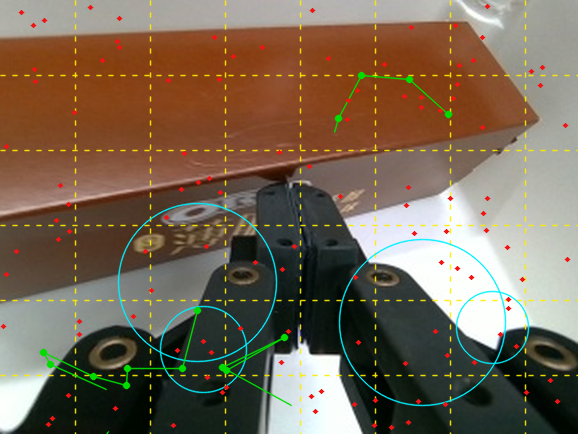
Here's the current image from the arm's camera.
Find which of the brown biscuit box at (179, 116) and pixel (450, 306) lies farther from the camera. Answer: pixel (450, 306)
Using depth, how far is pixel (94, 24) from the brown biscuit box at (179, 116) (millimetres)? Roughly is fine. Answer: 56
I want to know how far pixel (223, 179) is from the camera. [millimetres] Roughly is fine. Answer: 84
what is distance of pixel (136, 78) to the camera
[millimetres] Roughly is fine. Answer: 88
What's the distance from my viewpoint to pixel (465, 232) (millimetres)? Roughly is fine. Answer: 178
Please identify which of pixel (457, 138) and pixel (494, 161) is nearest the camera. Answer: pixel (457, 138)
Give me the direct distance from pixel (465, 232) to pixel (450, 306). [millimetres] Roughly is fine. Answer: 37
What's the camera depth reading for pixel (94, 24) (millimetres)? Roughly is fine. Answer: 114
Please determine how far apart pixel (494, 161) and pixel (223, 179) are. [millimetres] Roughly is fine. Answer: 132
